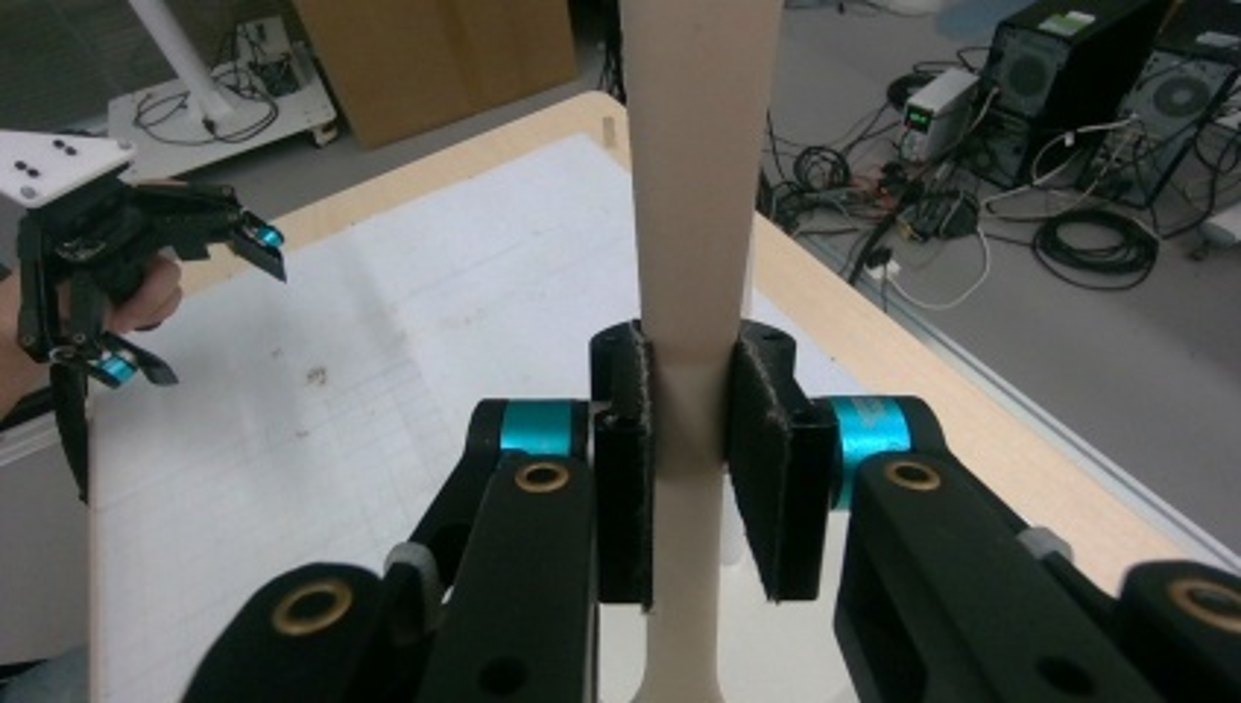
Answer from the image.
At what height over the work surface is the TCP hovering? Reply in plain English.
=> The tips are 29.1cm up.
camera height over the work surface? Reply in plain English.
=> The camera is at 38.2cm.
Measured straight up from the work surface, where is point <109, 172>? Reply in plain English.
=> Its height is 19.5cm.
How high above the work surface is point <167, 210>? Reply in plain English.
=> Its height is 15.3cm.
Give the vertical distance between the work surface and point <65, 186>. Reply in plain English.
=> Its height is 20.2cm.
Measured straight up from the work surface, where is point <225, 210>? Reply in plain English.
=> Its height is 14.4cm.
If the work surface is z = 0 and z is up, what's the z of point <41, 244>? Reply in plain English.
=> It's 17.7cm up.
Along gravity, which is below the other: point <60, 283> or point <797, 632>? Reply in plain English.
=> Point <797, 632> is lower.
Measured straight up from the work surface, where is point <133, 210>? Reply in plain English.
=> It's 16.3cm up.
